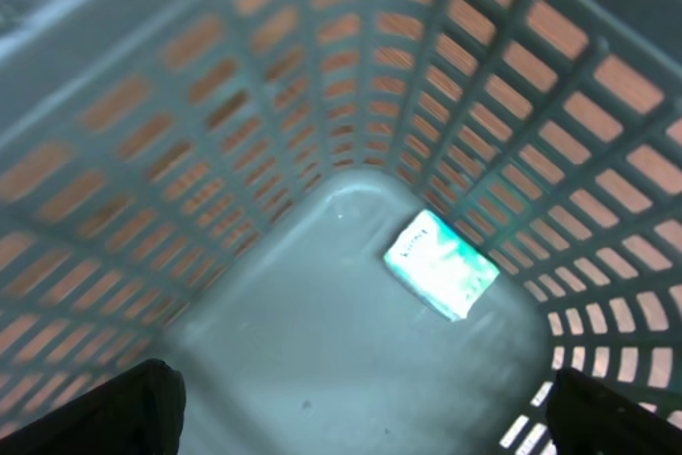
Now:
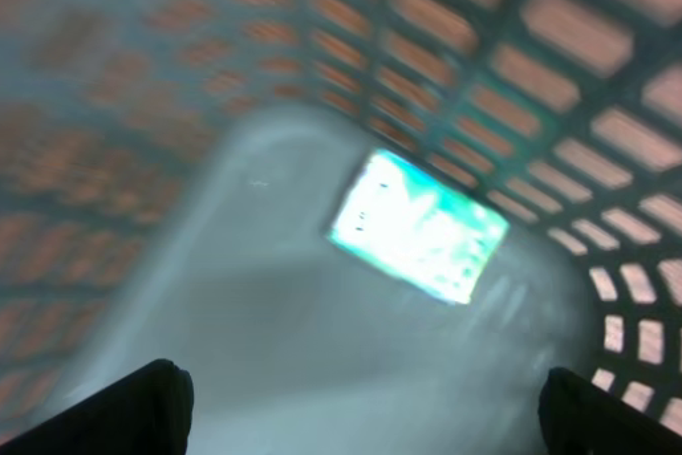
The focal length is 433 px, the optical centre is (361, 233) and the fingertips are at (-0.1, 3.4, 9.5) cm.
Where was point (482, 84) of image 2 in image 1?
[496, 180]
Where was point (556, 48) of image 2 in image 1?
[534, 170]
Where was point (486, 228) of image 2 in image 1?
[484, 271]
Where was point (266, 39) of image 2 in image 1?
[371, 131]
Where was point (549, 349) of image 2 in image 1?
[514, 367]
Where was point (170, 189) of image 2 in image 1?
[283, 210]
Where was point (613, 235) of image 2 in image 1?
[562, 287]
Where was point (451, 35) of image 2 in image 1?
[482, 150]
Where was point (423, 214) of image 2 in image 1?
[446, 254]
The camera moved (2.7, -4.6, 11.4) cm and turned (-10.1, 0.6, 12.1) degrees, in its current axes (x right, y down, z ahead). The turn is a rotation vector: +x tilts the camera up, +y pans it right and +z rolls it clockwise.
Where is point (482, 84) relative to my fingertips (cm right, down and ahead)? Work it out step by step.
Match in image 1: (496, 180)
Lens distortion: small, but the shift is too small to rely on once the turn is undone
Estimated depth: about 15.1 cm
Right of the camera = (x - centre x) * depth / focal length = (482 - 361) * 15.1 / 433 = 4.2 cm
Down from the camera = (y - centre y) * depth / focal length = (84 - 233) * 15.1 / 433 = -5.2 cm
Offset = (right, down, depth) - fingertips = (4.2, -5.2, 15.1) - (-0.1, 3.4, 9.5) = (4.3, -8.6, 5.6) cm
Between the fingers? no
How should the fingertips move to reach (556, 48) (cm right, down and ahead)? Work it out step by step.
Match in image 1: (534, 170)
Lens distortion: small
Without the rotation = (534, 170) rotated by (10.1, -0.6, -12.1) degrees = (511, 53)
Parallax in x = 511 - 556 = -45 px
Pixels from centre = 511 - 361 = 150 px
Depth = (focal length * move right - pixels from centre * move ahead) / parallax = (433 * 2.7 - 150 * 11.4) / (-45) = (1169.1 - 1710) / (-45) = -540.9 / (-45) = 12.0 cm
Right of the camera = (x - centre x) * depth / focal length = (556 - 361) * 12.0 / 433 = 5.4 cm
Down from the camera = (y - centre y) * depth / focal length = (48 - 233) * 12.0 / 433 = -5.1 cm
Offset = (right, down, depth) - fingertips = (5.4, -5.1, 12.0) - (-0.1, 3.4, 9.5) = (5.5, -8.5, 2.5) cm
Between the fingers? no
